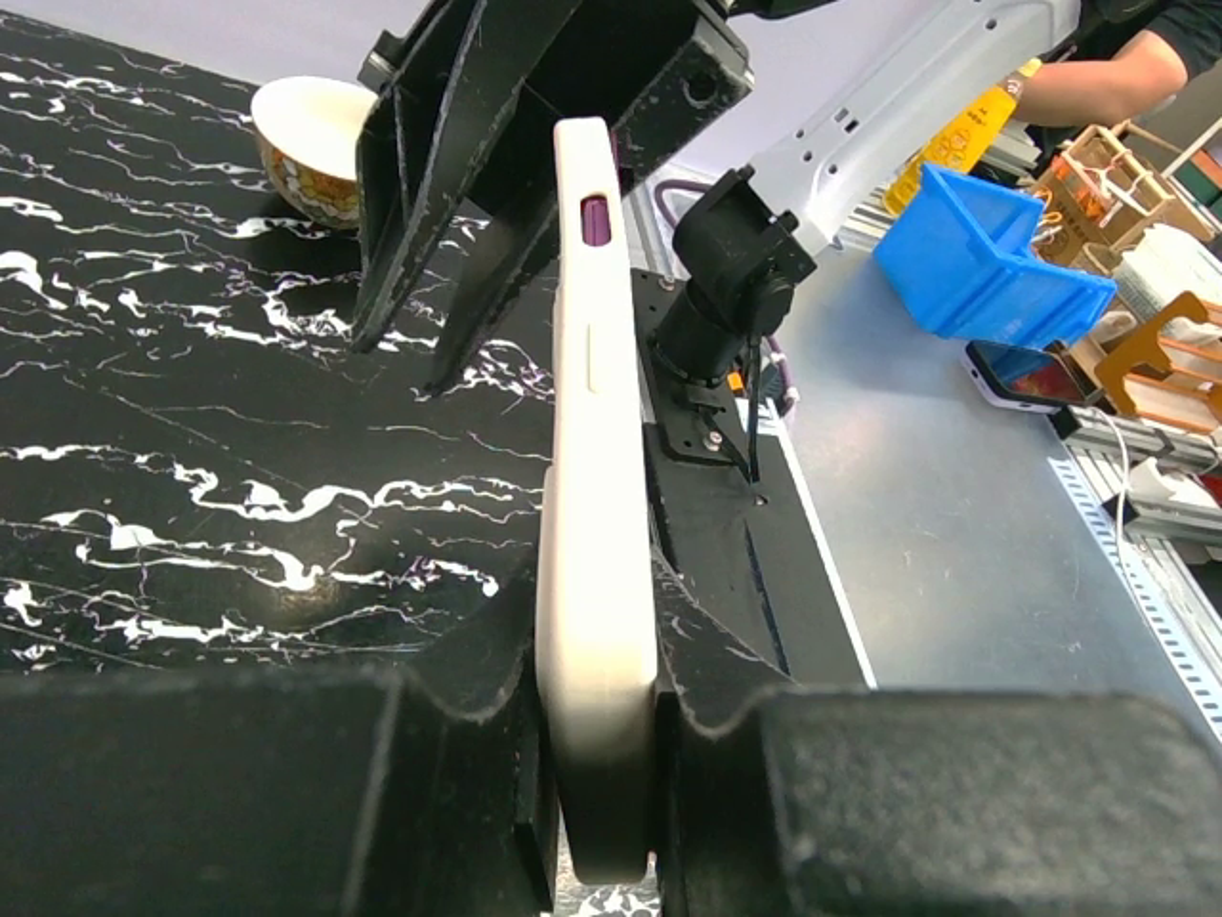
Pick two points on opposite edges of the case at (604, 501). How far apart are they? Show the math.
Real size ≈ 1.3 cm
Endpoints: (543, 501), (646, 501)
Size in the image = 646 − 543 = 103 px
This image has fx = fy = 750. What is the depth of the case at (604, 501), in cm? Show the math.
Distance from the camera = focal length × real size ÷ size in the image = 750 × 1.3 ÷ 103 = 9.5 cm
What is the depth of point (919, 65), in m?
0.426
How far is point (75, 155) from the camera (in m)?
0.475
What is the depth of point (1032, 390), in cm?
78.7
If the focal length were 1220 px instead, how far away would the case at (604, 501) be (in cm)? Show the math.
Distance from the camera = focal length × real size ÷ size in the image = 1220 × 1.3 ÷ 103 = 15.4 cm
